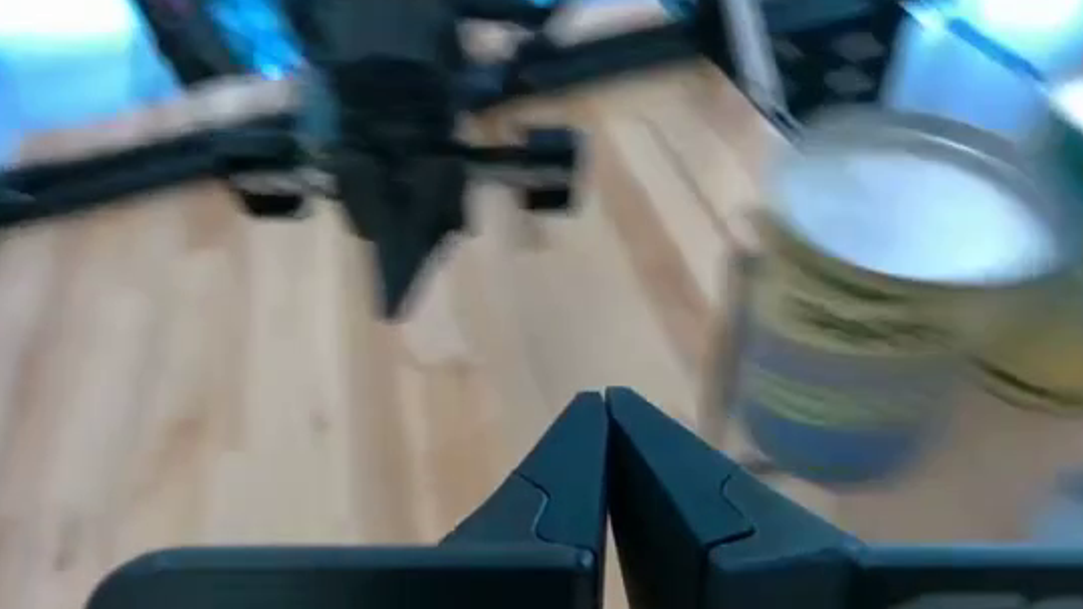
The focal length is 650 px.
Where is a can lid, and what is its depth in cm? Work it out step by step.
Pixel: (903, 189)
Opposite edges: (771, 173), (1053, 220)
Apparent size = √((1053 - 771)² + (220 - 173)²) = 286 px
Actual size ≈ 6.7 cm
Depth = focal length · actual size / apparent size = 650 · 6.7 / 286 = 15.2 cm
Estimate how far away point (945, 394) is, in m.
0.18
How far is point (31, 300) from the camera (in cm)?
53.5
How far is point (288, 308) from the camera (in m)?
0.50
